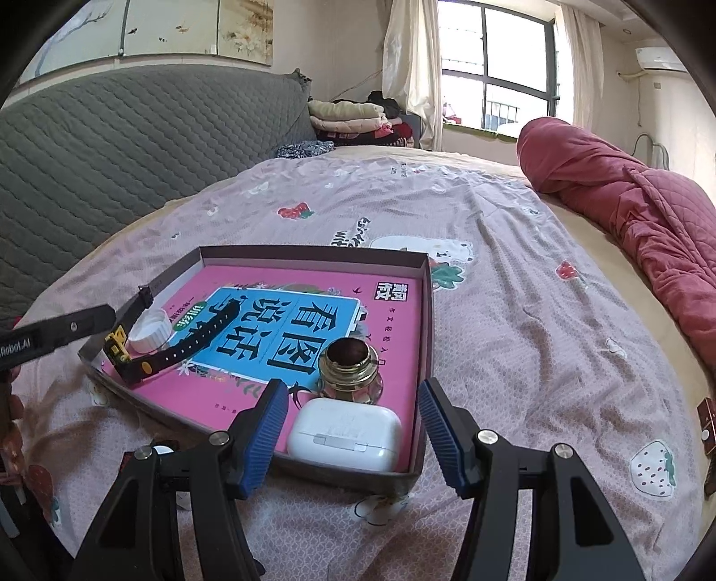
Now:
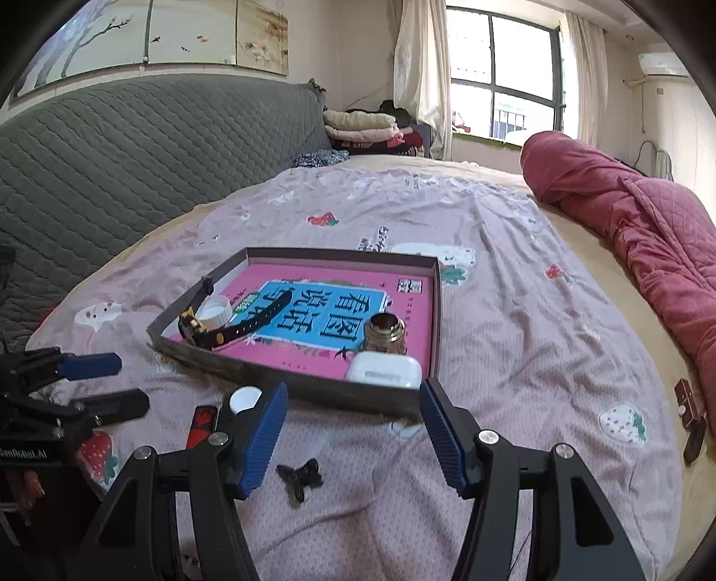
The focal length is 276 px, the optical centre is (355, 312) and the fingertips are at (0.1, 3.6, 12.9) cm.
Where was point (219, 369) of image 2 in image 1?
[146, 408]
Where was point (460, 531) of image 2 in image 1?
out of view
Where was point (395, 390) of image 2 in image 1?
[353, 473]
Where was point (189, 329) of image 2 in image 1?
[111, 357]
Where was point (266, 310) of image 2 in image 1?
[205, 328]
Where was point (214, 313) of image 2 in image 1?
[148, 333]
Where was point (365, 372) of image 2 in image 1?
[315, 436]
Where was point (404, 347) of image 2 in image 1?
[379, 385]
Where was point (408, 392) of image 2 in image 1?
[372, 476]
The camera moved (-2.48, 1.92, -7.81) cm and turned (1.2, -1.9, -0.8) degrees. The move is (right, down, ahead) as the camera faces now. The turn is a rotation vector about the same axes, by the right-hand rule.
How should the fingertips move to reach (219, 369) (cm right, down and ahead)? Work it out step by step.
Same point in image 1: (146, 408)
Lens distortion: too large to triangulate
Estimated depth ~ 23.0 cm
Right of the camera ~ -12.6 cm
Down from the camera ~ 5.3 cm
Offset = (right, down, depth) - fingertips = (-12.6, 5.3, 23.0) - (0.1, 3.6, 12.9) = (-12.7, 1.7, 10.1) cm
If I closed now, would that point be between the fingertips? no
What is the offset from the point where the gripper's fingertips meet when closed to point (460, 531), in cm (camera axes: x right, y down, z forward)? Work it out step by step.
Same point in image 1: out of view, so can't triangulate
Estimated depth ~ 12.2 cm
Right of the camera ~ 6.6 cm
Down from the camera ~ 13.7 cm
Offset = (right, down, depth) - fingertips = (6.6, 13.7, 12.2) - (0.1, 3.6, 12.9) = (6.5, 10.1, -0.7) cm
If I closed now, would that point be between the fingertips? no
